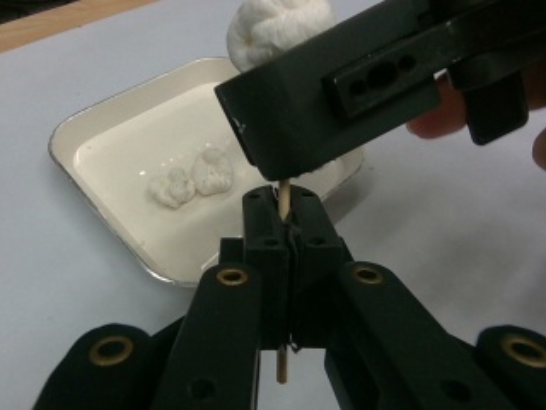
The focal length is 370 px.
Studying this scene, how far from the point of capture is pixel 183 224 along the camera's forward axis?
201 millimetres

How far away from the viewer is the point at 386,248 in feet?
0.686

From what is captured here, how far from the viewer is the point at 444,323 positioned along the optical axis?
0.609 ft

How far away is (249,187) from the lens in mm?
222

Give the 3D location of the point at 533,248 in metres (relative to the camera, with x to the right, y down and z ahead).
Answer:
(0.146, 0.024, 0.220)

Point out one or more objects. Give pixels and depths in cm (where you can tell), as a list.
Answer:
- marshmallow (277, 29)
- thin wooden skewer (284, 190)
- tray (98, 128): 23.4 cm

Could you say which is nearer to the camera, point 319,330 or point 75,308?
point 319,330

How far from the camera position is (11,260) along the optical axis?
179mm

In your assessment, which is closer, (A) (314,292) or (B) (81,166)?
(A) (314,292)

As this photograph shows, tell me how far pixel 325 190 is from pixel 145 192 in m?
0.107

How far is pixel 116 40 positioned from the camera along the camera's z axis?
1.033 feet

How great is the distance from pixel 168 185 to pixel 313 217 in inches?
5.56

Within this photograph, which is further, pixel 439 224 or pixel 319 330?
pixel 439 224

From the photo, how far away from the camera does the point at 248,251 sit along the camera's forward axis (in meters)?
0.079

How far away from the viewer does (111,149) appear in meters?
0.231

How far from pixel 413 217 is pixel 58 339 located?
19.8cm

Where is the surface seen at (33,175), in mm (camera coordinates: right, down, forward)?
(-148, -18, 214)

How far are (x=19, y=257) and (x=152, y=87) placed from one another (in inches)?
5.47
